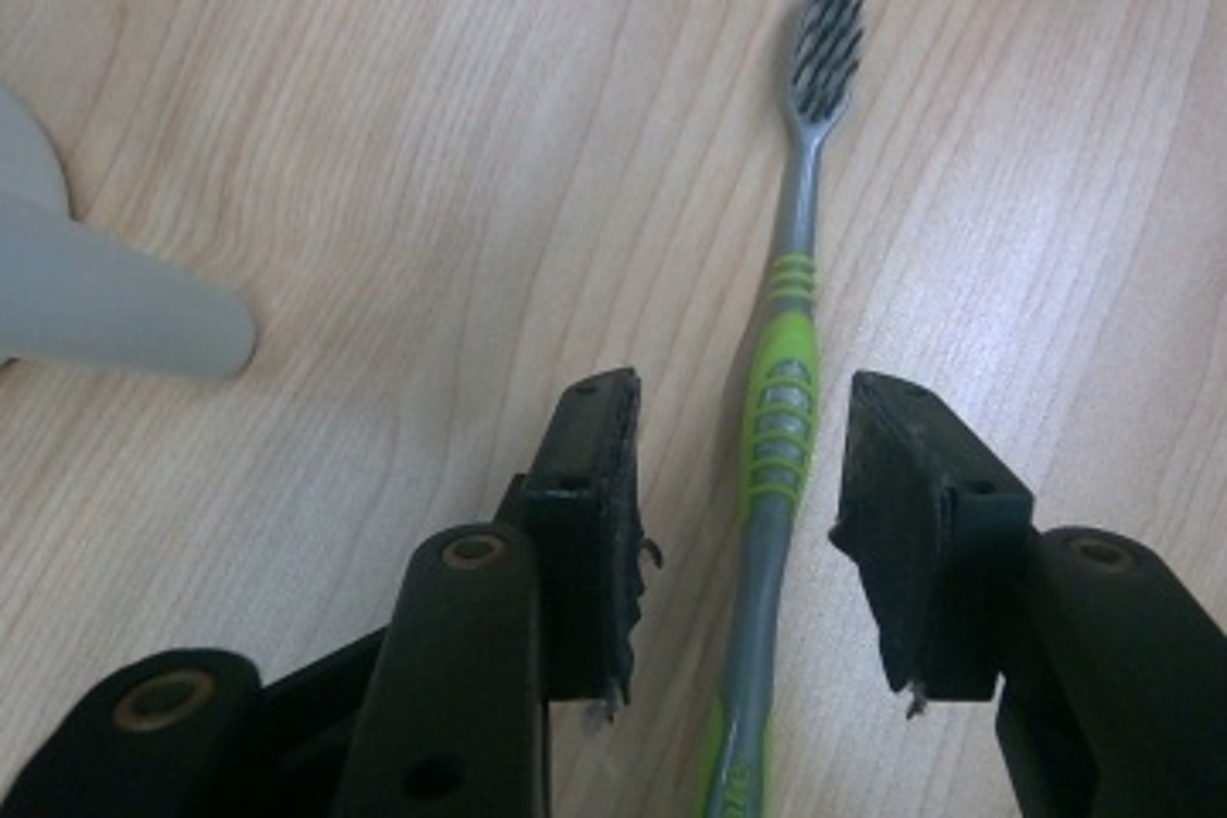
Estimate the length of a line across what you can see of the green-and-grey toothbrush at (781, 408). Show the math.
Physical size ≈ 1.2 cm
Endpoints: (748, 405), (816, 412)
Size in the image = √((816 − 748)² + (412 − 405)²) = 68 px
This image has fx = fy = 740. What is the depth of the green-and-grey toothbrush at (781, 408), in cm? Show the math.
Depth = focal length × physical size / size in the image = 740 × 1.2 / 68 = 13.1 cm
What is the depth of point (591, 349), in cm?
14.1
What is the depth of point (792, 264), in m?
0.136
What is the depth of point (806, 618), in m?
0.137
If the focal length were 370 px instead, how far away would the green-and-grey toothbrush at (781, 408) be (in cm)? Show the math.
Depth = focal length × physical size / size in the image = 370 × 1.2 / 68 = 6.5 cm
